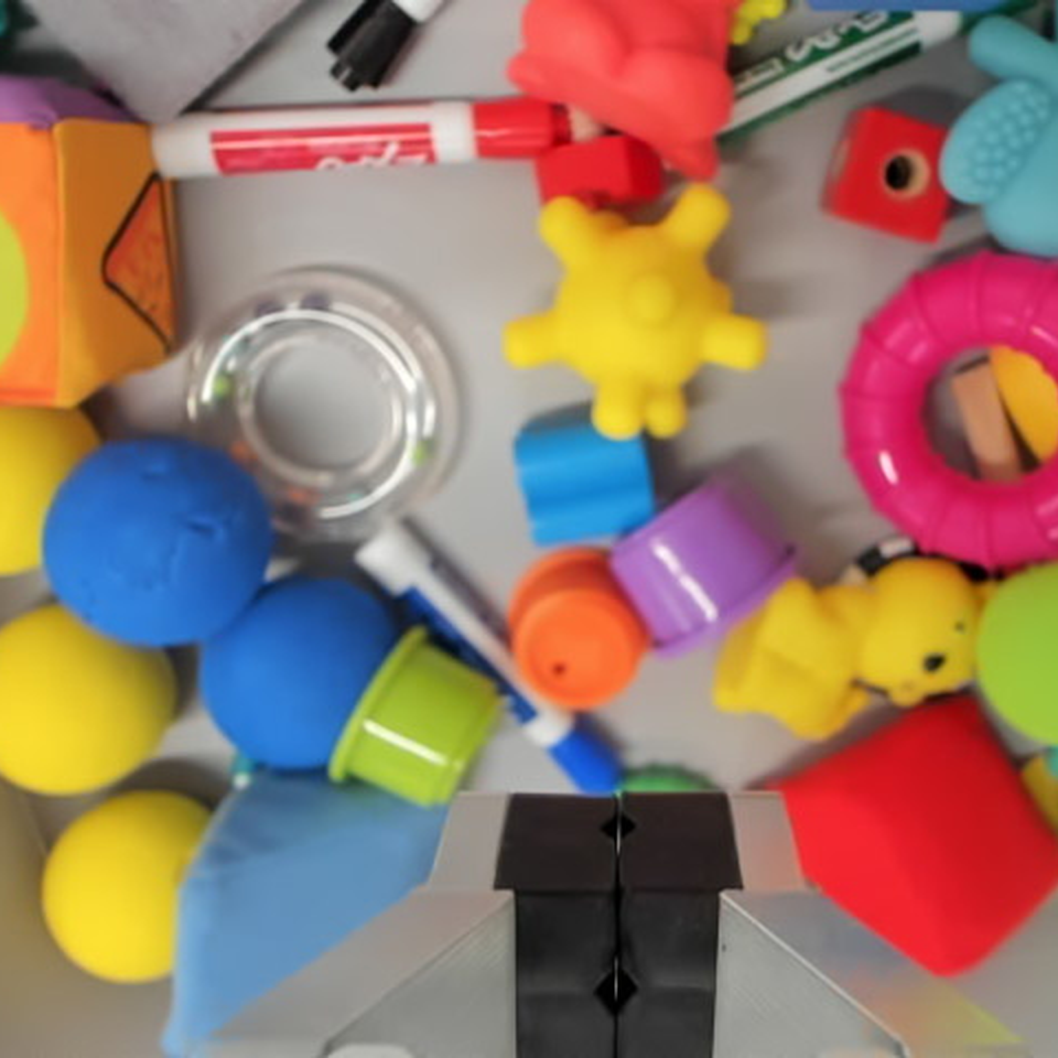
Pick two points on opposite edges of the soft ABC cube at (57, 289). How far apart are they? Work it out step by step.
Physical size: about 8.4 cm
Endpoints: (57, 84), (57, 404)
Apparent size = 404 - 84 = 320 px
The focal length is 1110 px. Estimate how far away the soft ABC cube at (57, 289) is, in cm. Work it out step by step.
Depth = focal length * physical size / apparent size = 1110 * 8.4 / 320 = 29.1 cm
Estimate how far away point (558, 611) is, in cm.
35.5
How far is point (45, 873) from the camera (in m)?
0.384
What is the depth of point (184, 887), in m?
0.332
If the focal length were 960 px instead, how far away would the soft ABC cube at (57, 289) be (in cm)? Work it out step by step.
Depth = focal length * physical size / apparent size = 960 * 8.4 / 320 = 25.2 cm
